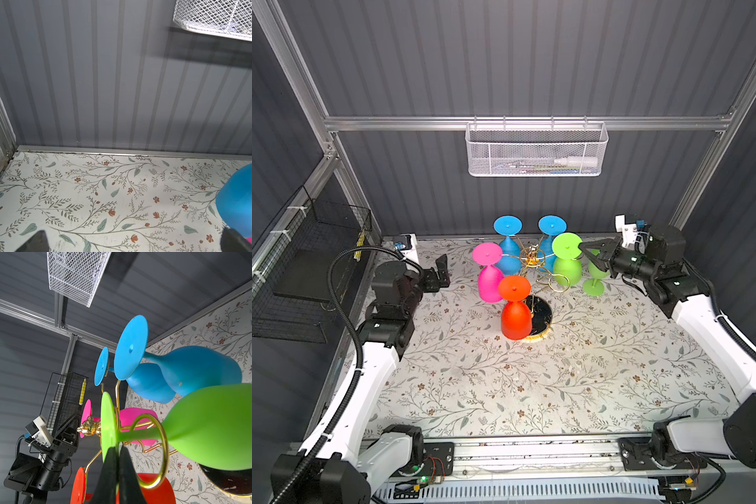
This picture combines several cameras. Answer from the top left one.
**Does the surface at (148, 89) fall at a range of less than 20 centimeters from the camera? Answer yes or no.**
No.

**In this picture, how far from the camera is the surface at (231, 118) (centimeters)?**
Around 54.0 centimeters.

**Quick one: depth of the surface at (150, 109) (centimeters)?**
Around 51.7 centimeters.

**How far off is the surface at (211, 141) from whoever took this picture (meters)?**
Around 0.591 meters.

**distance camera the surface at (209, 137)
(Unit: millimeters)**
Around 581 millimeters.

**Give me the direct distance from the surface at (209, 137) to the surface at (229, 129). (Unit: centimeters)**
Around 6.7 centimeters.

